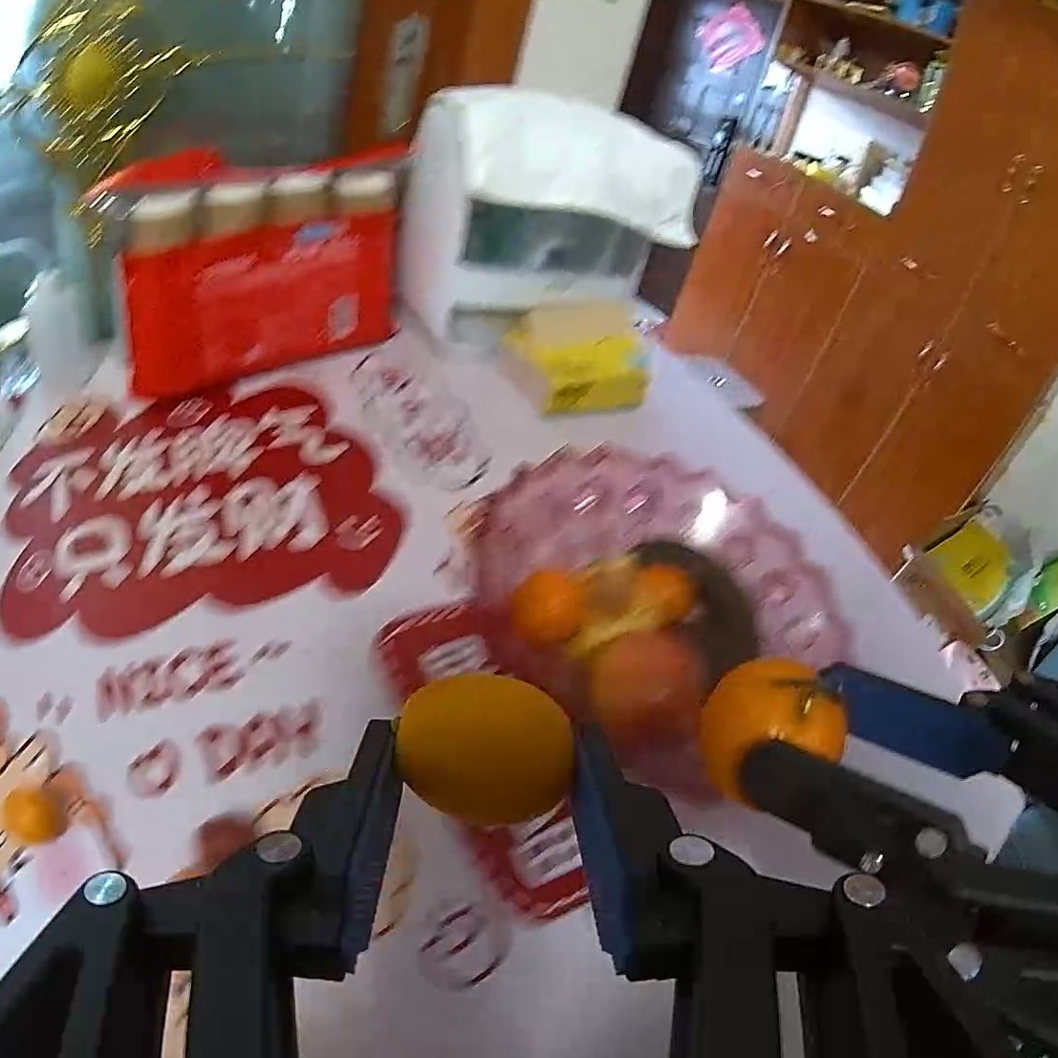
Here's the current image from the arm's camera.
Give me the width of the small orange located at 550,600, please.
4cm.
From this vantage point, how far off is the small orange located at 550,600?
32cm.
